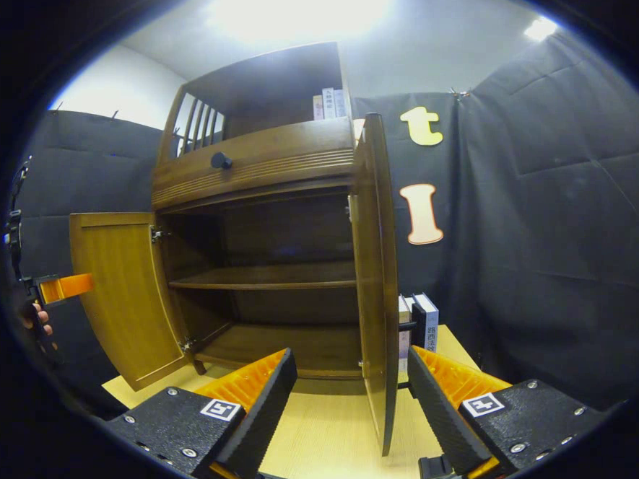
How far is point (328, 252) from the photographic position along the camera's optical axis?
2.464ft

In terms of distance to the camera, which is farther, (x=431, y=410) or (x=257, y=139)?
(x=257, y=139)

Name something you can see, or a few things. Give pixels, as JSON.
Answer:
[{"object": "pale table", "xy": [318, 438]}]

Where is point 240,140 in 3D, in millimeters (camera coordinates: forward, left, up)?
(477, 193, 264)

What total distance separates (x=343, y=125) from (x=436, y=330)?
581 millimetres

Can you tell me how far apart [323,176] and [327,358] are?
513mm

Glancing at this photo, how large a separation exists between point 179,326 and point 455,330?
1184 millimetres

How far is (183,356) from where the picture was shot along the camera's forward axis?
1.727 ft

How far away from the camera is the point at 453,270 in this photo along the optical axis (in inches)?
36.72

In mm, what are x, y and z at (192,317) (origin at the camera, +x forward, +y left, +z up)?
(623, 417, -275)

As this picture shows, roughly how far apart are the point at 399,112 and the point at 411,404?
1.323 meters

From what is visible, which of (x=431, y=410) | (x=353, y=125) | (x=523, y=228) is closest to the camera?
(x=431, y=410)

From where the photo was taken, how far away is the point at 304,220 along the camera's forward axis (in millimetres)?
753

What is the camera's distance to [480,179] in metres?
0.796

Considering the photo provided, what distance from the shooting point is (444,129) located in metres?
0.916

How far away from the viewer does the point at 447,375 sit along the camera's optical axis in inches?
3.55

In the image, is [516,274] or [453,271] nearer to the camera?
[516,274]

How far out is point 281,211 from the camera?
76.1cm
